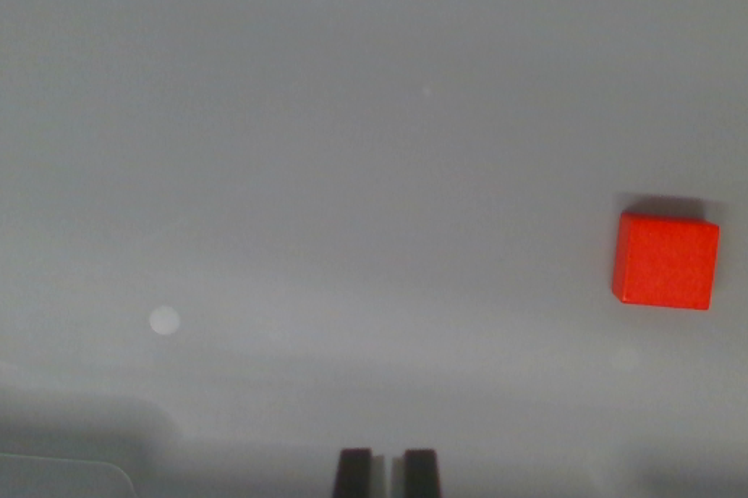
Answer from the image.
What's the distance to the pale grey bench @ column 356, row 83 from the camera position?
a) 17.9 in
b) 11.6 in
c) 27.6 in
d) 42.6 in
a) 17.9 in
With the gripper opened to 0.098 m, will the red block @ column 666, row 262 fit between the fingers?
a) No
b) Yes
b) Yes
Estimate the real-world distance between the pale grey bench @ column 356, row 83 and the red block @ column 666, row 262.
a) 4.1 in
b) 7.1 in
b) 7.1 in
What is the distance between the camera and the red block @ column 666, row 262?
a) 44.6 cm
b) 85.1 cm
a) 44.6 cm
